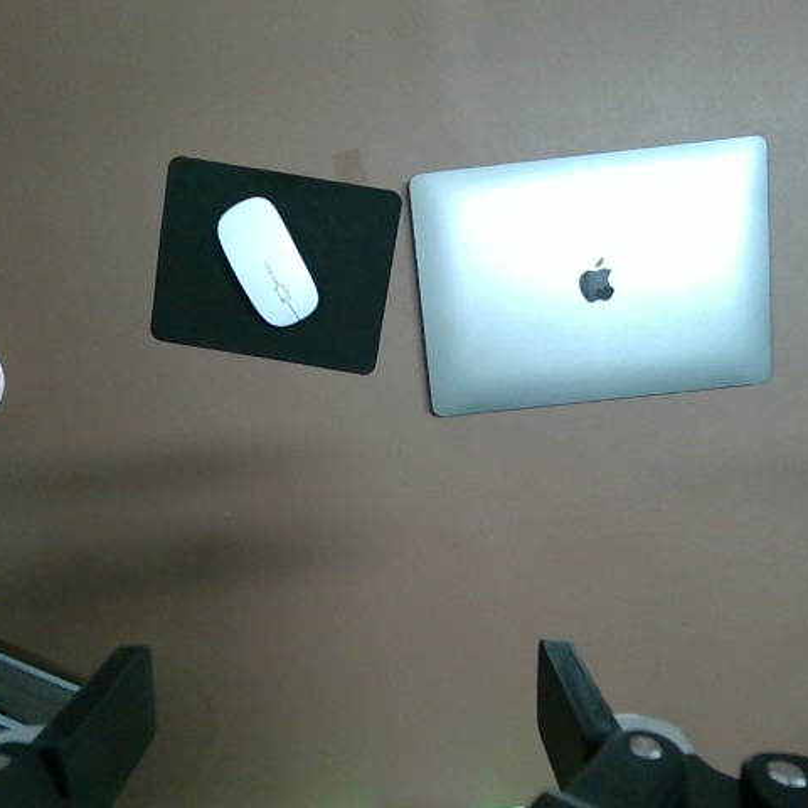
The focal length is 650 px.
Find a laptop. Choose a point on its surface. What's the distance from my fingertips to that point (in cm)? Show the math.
Where the fingertips would meet: at (349, 657), depth ~ 16.4 cm
Laptop: at (596, 276), depth ~ 56.7 cm
Forward = object depth - fingertip depth = 56.7 - 16.4 = 40.3 cm
Right of the fingertips ~ 19.0 cm
Down from the fingertips ~ -17.9 cm
Straight-line distance = sqrt(forward**2 + right**2 + down**2) = sqrt(40.3**2 + 19.0**2 + (-17.9)**2) = 48.0 cm
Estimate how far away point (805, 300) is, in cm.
57.0
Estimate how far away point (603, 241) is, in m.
0.562
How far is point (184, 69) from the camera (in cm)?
55.4
